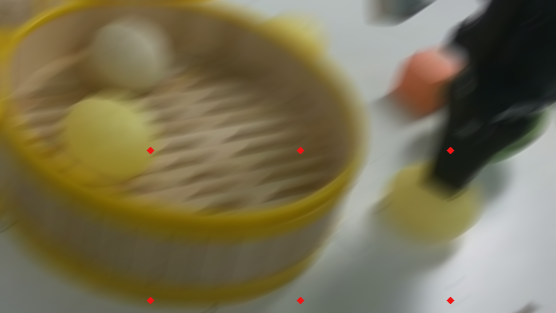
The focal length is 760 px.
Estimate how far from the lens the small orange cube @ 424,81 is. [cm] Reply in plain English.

Roughly 63.6 cm.

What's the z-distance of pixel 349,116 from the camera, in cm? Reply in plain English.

Approximately 49.6 cm.

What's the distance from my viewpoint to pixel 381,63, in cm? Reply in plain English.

The camera is 71.2 cm from pixel 381,63.

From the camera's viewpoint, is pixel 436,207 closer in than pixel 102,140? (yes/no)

No

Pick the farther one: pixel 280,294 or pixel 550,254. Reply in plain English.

It would be pixel 550,254.

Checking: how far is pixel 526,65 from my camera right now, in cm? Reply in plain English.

Around 42.3 cm.

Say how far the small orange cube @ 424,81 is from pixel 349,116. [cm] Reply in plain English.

Looks like 16.2 cm.

